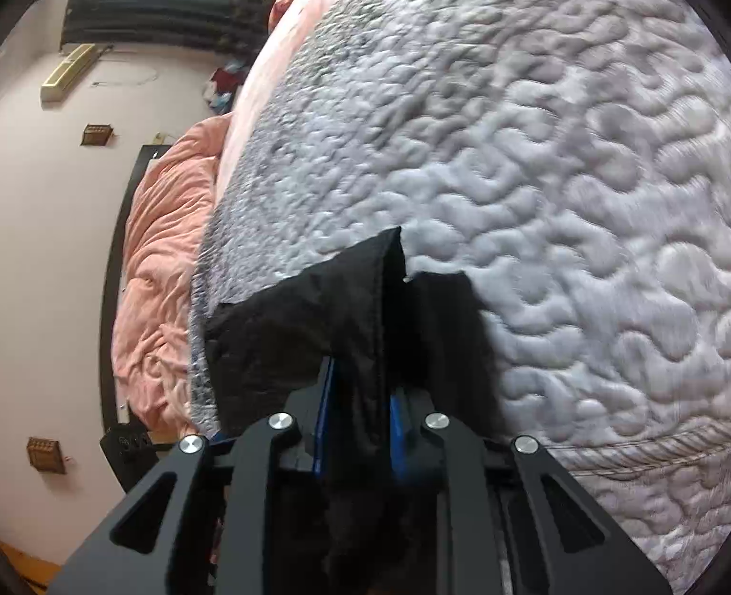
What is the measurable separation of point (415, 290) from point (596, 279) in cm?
8.3

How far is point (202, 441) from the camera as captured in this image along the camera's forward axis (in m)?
0.064

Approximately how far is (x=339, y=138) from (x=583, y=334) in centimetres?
23.1

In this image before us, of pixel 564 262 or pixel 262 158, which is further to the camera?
pixel 262 158

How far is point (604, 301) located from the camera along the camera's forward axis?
8.4 cm

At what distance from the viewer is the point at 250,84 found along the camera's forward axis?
86.3 cm

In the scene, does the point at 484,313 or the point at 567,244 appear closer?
the point at 567,244

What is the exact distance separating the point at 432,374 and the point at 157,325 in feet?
3.268

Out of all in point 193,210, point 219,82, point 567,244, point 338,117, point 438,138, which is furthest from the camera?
point 219,82

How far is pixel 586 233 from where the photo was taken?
91 millimetres

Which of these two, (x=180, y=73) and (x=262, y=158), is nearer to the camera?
(x=262, y=158)

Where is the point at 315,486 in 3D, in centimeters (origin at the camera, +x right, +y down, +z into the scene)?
(-1.2, 4.8, 6.3)

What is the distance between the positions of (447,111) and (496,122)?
0.037m

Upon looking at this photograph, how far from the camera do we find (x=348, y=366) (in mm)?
115

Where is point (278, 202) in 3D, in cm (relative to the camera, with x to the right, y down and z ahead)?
(-10.5, -11.4, 33.3)

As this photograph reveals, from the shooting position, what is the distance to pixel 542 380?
105mm

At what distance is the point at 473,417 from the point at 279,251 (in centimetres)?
26.5

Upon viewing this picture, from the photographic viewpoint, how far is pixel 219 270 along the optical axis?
0.670 m

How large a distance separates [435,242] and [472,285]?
0.100 ft

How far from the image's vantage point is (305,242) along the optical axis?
0.262 metres

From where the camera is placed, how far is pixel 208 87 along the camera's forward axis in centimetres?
179.8

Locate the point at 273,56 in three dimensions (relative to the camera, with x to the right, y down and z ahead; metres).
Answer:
(-0.264, -0.702, 0.615)

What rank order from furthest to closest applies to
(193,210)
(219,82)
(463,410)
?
(219,82), (193,210), (463,410)
